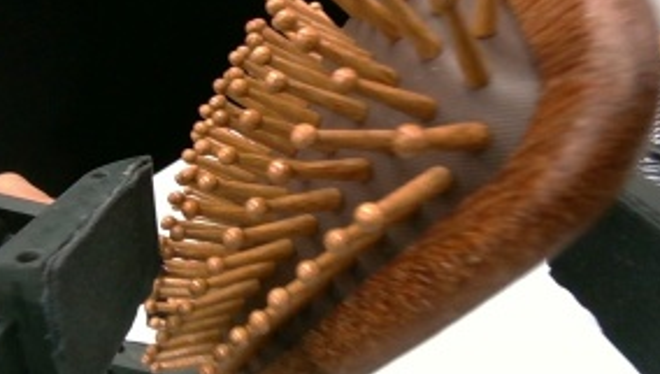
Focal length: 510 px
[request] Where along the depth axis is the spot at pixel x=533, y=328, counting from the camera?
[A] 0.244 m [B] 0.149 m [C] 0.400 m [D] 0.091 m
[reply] A
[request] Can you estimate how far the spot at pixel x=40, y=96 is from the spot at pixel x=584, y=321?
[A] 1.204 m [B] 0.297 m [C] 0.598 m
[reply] A
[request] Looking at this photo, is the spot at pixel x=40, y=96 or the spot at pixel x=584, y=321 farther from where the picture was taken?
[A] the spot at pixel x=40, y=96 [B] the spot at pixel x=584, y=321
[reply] A
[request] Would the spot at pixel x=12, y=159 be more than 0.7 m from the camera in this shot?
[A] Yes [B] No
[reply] A
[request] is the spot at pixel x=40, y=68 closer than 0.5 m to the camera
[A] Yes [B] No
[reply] B
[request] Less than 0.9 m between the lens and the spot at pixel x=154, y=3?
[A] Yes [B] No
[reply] B
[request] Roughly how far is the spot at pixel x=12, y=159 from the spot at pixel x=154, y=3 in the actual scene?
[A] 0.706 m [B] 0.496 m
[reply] B
